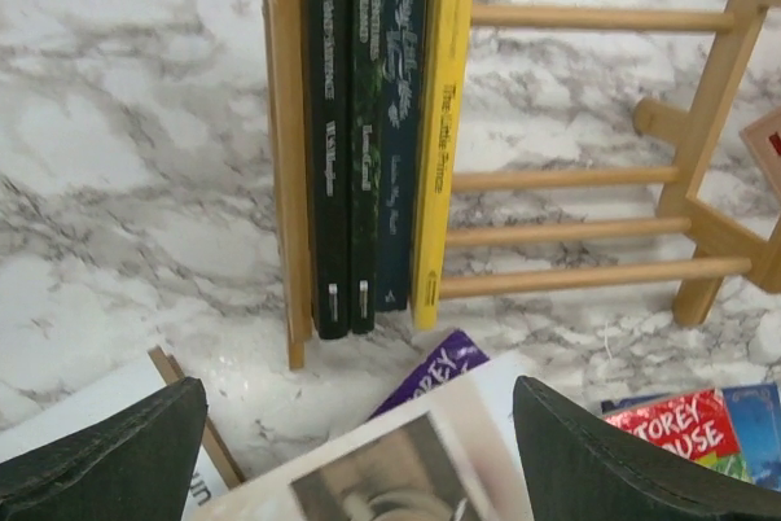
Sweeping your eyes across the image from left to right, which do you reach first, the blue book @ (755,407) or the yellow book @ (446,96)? the yellow book
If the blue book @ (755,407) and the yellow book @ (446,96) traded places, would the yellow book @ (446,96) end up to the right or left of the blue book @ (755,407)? right
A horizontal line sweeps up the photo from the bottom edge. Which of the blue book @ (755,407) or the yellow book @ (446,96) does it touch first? the blue book
